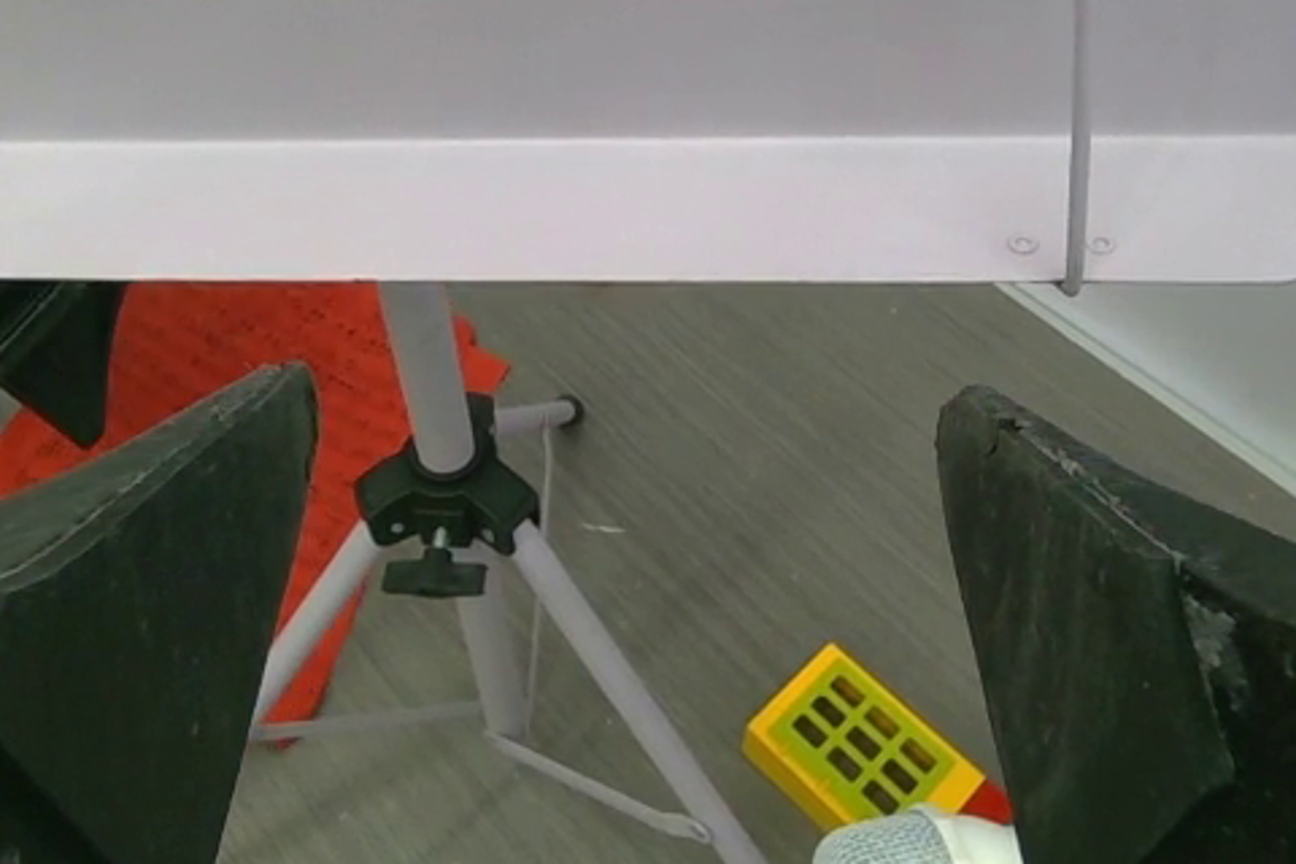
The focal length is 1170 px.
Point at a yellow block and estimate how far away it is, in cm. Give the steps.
Location: (841, 746)
Edge pixels: (810, 817), (906, 707)
Size in pixels = √((906 − 810)² + (817 − 707)²) = 146 px
Physical size ≈ 7.0 cm
Distance from the camera = focal length × physical size ÷ size in pixels = 1170 × 7.0 ÷ 146 = 56.1 cm
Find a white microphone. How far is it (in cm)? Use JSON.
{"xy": [927, 857], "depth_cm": 31.1}
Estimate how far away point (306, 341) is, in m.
0.762
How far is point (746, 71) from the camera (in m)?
0.221
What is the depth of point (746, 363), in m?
0.766
